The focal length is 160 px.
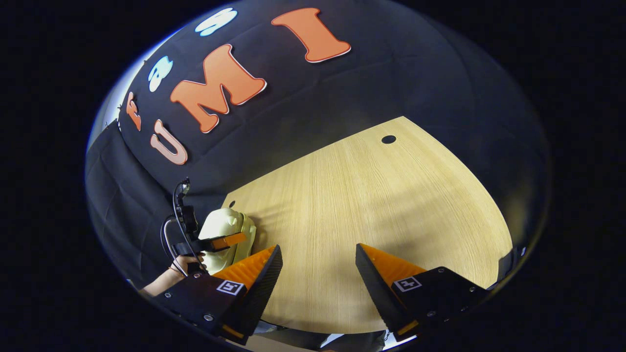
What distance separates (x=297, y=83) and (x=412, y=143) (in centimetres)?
44.6

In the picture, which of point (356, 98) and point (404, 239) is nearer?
point (404, 239)

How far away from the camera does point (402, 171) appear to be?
39.2 centimetres

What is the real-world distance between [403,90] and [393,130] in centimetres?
20.3

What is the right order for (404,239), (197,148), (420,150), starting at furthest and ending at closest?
(197,148)
(420,150)
(404,239)

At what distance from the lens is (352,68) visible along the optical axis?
39.4 cm

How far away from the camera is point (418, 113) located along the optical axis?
0.517 meters

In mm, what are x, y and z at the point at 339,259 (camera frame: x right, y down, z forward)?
(61, 203, 320)

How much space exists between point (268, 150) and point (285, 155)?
81mm

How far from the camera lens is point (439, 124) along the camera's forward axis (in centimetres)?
53.9

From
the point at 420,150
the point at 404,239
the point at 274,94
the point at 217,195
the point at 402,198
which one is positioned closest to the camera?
the point at 404,239

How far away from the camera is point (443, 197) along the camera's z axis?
0.274 meters

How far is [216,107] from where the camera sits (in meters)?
0.458

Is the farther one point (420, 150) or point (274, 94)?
point (274, 94)

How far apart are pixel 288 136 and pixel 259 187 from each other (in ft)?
1.053

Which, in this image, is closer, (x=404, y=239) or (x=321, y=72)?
(x=404, y=239)

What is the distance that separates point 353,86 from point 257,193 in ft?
2.140

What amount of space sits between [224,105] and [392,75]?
64.2 centimetres

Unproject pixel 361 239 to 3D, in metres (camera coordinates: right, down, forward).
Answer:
(0.112, 0.151, 0.328)

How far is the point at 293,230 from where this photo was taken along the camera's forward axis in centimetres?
45.6

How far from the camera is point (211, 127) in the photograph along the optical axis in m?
0.529

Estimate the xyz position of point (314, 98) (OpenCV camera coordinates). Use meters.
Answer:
(0.007, -0.333, 0.487)

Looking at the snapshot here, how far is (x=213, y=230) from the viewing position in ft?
1.332
